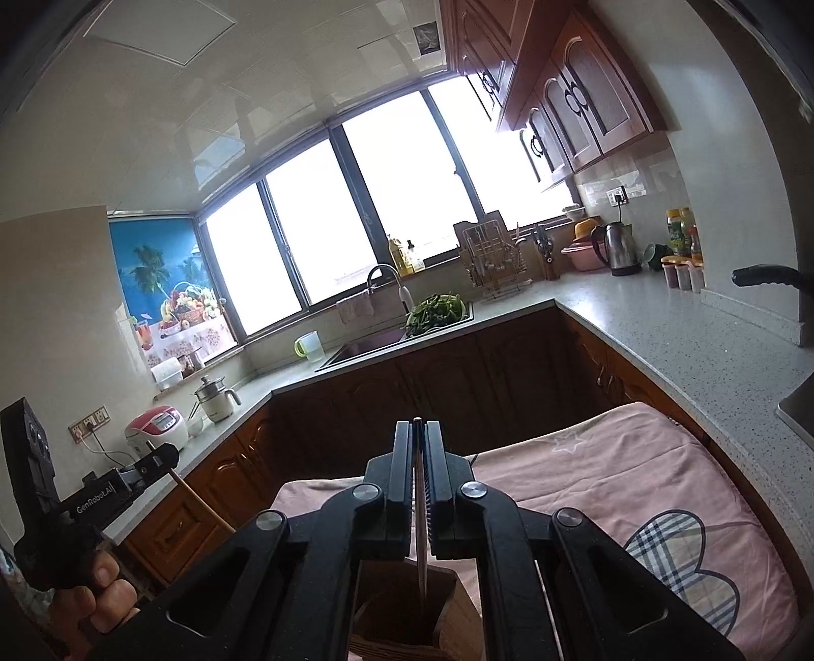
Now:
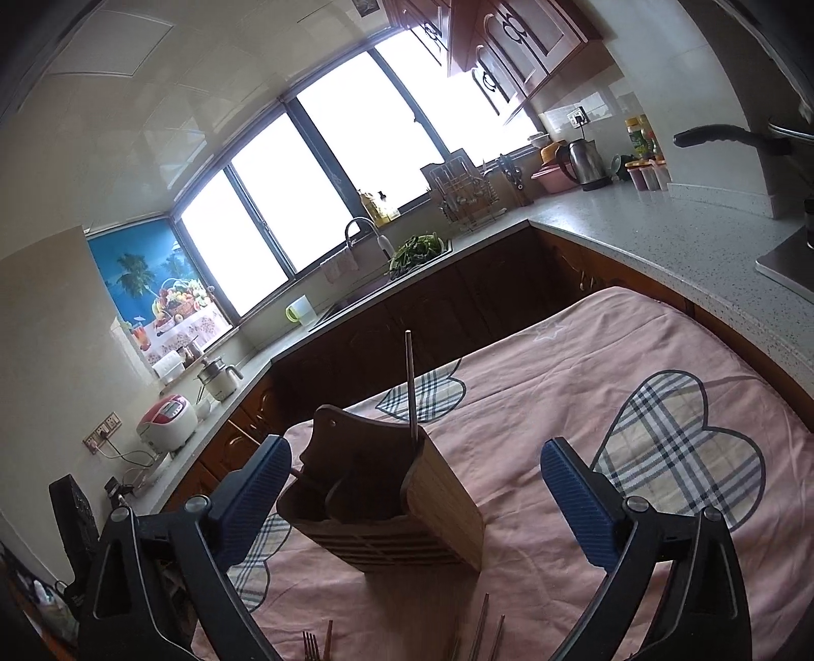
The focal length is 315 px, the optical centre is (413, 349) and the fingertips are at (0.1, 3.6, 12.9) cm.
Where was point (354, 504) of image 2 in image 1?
[380, 629]
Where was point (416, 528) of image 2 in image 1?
[437, 655]
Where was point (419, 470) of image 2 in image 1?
[450, 611]
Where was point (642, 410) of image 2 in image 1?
[646, 547]
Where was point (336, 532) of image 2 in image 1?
[355, 641]
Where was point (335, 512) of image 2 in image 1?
[359, 631]
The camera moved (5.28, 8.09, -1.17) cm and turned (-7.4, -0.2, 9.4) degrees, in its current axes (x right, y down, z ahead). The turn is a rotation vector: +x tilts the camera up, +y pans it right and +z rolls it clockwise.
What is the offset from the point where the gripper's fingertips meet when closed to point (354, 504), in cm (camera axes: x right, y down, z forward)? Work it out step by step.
In image 1: (380, 629)
Lens distortion: too large to triangulate
Depth by eye ~ 22.0 cm
Right of the camera ~ -4.6 cm
Down from the camera ~ 12.1 cm
From the fingertips = (right, down, depth) - fingertips = (-4.6, 12.1, 22.0) - (0.1, 3.6, 12.9) = (-4.7, 8.5, 9.1) cm
Between the fingers? no
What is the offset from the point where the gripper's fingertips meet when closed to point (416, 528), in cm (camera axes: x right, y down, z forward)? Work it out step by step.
In image 1: (437, 655)
Lens distortion: too large to triangulate
Depth by eye ~ 19.1 cm
Right of the camera ~ 0.2 cm
Down from the camera ~ 12.3 cm
From the fingertips = (right, down, depth) - fingertips = (0.2, 12.3, 19.1) - (0.1, 3.6, 12.9) = (0.1, 8.7, 6.2) cm
Between the fingers? no
